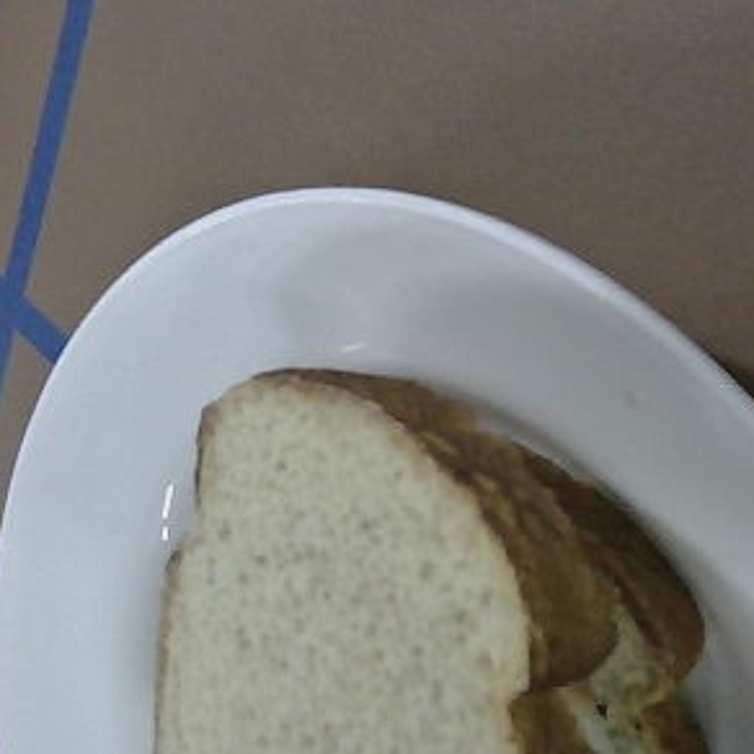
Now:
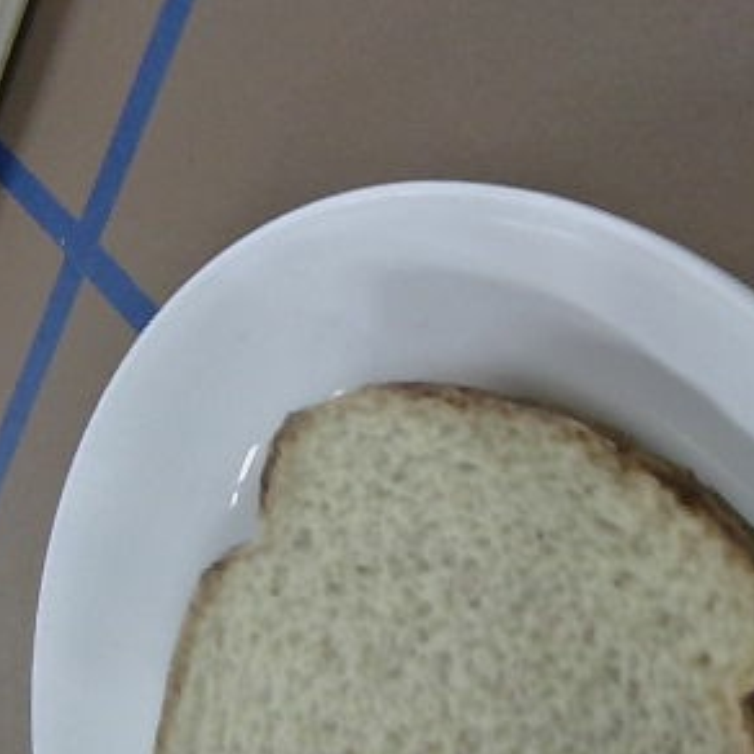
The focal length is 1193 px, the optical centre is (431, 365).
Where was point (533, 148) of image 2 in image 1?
[398, 149]
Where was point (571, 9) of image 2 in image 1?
[416, 11]
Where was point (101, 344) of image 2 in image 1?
[37, 394]
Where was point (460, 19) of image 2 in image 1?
[319, 35]
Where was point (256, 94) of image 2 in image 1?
[147, 132]
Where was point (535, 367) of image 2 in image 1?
[411, 359]
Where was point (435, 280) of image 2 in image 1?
[307, 286]
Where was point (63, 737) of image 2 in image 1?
out of view
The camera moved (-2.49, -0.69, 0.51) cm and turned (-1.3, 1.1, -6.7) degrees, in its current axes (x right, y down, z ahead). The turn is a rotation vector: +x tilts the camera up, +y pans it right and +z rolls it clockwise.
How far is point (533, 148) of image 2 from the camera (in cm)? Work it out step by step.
In image 1: (398, 149)
Lens distortion: small
Corrected for the turn = (398, 149) rotated by (1.3, -1.1, 6.7) degrees = (402, 117)
Disparity in x = 402 - 533 = -131 px
Pixels from centre = 402 - 431 = -29 px
Depth = (focal length * move right - pixels from centre * move ahead) / disparity = (1193 * (-2.49) - (-29) * 0.51) / (-131) = (-2970.57 - (-14.79)) / (-131) = -2955.78 / (-131) = 22.6 cm
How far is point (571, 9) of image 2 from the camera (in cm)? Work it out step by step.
In image 1: (416, 11)
Lens distortion: small
Corrected for the turn = (416, 11) rotated by (1.3, -1.1, 6.7) degrees = (436, -19)
Disparity in x = 436 - 571 = -135 px
Pixels from centre = 436 - 431 = 5 px
Depth = (focal length * move right - pixels from centre * move ahead) / disparity = (1193 * (-2.49) - 5 * 0.51) / (-135) = (-2970.57 - 2.55) / (-135) = -2973.12 / (-135) = 22.0 cm
